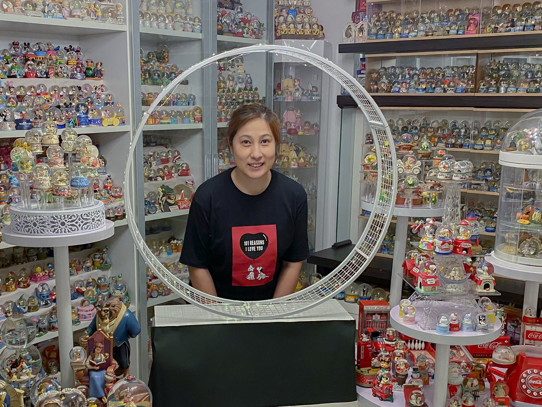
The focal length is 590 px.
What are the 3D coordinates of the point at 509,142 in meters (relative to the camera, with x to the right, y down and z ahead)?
(0.89, -0.23, 2.23)

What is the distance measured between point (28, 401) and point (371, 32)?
327 cm

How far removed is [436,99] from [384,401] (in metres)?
2.54

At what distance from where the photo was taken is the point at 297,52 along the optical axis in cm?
164

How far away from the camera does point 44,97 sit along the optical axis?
302 cm

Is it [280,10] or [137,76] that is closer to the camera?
[137,76]

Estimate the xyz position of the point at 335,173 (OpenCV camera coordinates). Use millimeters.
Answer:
(489, -226, 4538)

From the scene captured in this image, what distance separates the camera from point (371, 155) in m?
2.70

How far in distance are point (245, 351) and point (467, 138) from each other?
8.95 feet

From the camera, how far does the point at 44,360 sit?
275 centimetres

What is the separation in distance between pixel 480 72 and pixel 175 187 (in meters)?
2.07

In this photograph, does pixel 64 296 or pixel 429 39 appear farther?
pixel 429 39

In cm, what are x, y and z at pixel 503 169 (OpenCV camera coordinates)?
(90, -13, 232)

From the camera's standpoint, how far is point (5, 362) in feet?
5.27

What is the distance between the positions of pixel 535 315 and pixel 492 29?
2.20 metres

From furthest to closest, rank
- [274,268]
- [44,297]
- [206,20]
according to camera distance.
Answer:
[206,20] → [44,297] → [274,268]

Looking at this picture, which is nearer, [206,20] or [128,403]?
[128,403]

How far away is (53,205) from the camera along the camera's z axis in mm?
1785

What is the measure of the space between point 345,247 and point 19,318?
244cm

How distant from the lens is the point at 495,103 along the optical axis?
11.8 ft

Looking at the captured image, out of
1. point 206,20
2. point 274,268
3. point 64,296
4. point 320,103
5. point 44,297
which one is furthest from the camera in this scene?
point 320,103

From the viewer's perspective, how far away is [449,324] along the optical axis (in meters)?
1.67

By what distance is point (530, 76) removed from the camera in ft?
11.6
